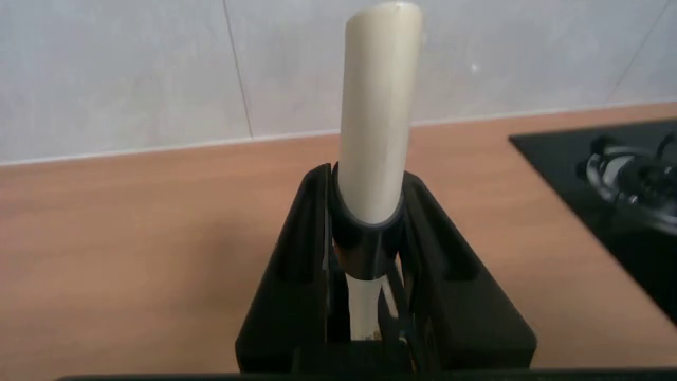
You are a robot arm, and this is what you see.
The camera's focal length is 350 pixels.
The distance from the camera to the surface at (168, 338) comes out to 40 centimeters.
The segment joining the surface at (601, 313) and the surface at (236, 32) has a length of 68 centimeters.
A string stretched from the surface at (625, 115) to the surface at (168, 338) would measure 104 centimeters.
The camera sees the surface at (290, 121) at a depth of 72 centimeters.
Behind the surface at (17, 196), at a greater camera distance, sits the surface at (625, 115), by 26 centimeters.
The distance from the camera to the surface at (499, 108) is 81 centimeters.
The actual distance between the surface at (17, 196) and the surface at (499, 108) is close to 96 centimeters.
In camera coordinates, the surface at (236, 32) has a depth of 58 centimeters.
